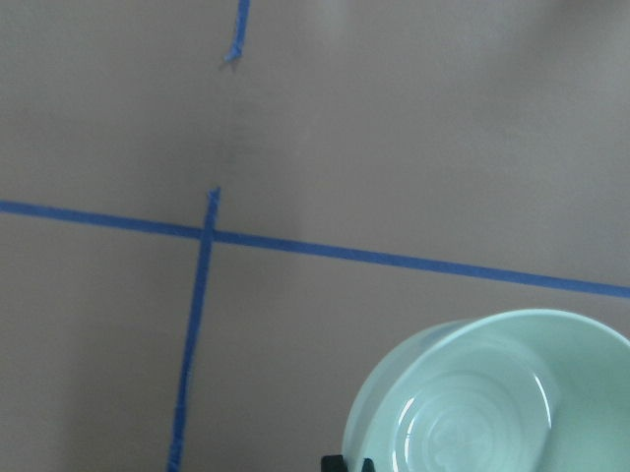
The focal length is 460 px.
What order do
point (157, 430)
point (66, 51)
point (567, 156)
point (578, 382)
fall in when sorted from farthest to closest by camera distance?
point (567, 156), point (66, 51), point (157, 430), point (578, 382)

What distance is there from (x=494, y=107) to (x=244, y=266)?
0.878ft

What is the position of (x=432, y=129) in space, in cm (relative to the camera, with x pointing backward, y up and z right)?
(-41.0, 9.8, 10.5)

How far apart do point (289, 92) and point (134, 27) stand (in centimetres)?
14.7

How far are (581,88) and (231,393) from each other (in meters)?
0.419

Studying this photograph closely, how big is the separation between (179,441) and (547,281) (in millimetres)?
335

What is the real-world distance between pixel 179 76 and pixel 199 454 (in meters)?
0.313

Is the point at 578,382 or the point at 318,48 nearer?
the point at 578,382

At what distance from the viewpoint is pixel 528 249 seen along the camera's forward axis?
1.327 ft

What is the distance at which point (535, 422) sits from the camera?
211 mm

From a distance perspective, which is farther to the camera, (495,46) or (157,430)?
(495,46)

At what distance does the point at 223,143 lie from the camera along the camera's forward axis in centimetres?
39.2

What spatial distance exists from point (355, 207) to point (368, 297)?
77 mm

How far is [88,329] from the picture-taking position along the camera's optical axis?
36.2 cm

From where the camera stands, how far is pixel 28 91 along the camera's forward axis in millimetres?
382

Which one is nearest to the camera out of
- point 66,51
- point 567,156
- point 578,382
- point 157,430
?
point 578,382

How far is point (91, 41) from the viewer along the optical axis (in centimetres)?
39.3

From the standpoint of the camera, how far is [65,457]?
348mm

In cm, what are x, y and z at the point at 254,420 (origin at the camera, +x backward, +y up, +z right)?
(-36.4, -14.5, -4.8)

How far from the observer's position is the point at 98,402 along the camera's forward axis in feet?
1.166

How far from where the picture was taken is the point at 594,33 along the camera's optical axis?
0.441 meters

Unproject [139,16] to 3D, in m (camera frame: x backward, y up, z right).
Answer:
(-0.400, 0.195, -0.154)

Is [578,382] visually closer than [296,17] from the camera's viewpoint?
Yes
